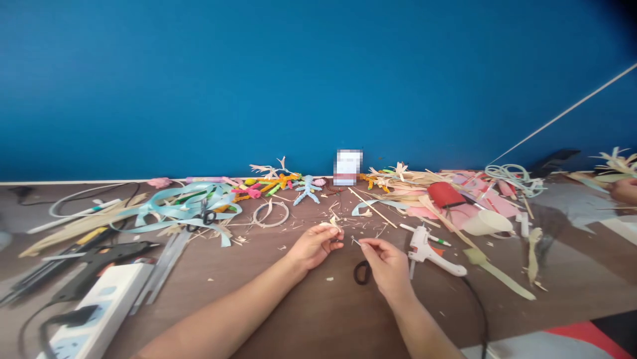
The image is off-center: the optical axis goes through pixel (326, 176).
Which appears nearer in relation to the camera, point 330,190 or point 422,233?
point 422,233

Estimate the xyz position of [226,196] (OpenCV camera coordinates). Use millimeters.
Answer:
(-257, 67, 414)

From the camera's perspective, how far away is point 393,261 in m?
0.262

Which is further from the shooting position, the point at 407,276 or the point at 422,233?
the point at 422,233

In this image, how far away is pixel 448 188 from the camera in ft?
1.498

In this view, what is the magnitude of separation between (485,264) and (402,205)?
8.92 inches

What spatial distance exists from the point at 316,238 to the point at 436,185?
1.325 feet

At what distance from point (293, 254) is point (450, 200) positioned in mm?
442

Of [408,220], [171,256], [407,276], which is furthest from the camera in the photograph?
[408,220]

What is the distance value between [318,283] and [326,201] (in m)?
0.237

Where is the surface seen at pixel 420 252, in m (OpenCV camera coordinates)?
(0.206, 0.219, 0.352)

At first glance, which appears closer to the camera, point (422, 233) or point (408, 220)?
point (422, 233)

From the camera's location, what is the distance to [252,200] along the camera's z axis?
0.441m

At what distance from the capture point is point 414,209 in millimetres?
468

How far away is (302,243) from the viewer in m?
0.301

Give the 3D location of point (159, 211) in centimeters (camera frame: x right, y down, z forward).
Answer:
(-37.3, 10.1, 36.1)

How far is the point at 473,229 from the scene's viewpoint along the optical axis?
0.434 metres

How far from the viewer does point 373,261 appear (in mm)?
265

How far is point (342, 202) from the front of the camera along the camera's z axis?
47.2 cm

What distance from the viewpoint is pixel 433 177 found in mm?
534

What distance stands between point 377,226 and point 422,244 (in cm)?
10.5

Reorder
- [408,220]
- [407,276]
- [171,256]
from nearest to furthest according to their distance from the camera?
[407,276] < [171,256] < [408,220]

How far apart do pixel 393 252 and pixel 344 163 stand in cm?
33.1
